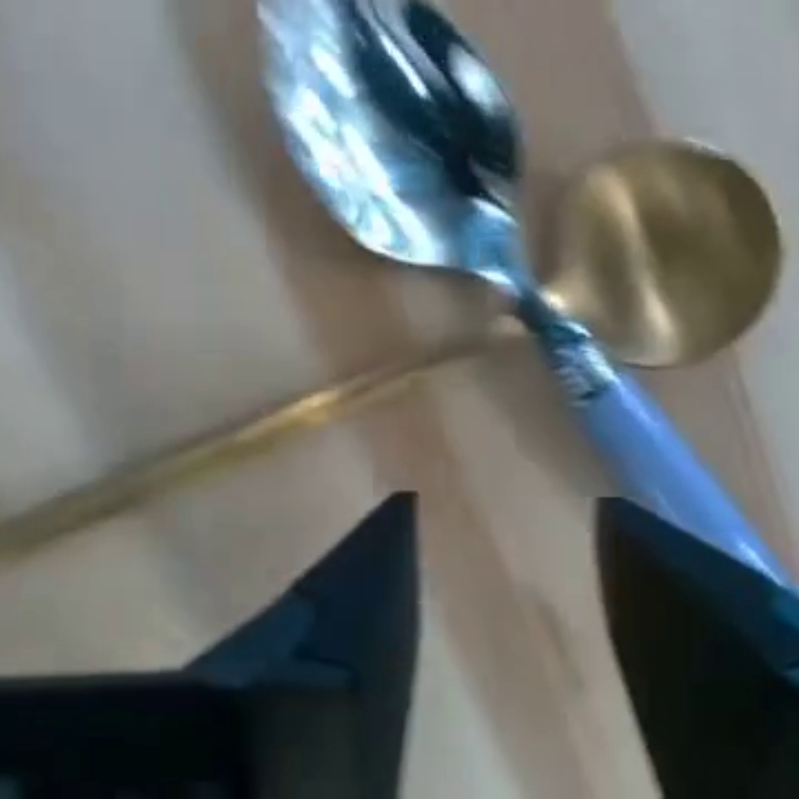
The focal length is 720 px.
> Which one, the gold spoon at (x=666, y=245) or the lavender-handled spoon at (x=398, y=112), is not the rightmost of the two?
the lavender-handled spoon
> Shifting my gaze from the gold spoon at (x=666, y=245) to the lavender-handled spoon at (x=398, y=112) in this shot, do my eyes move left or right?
left
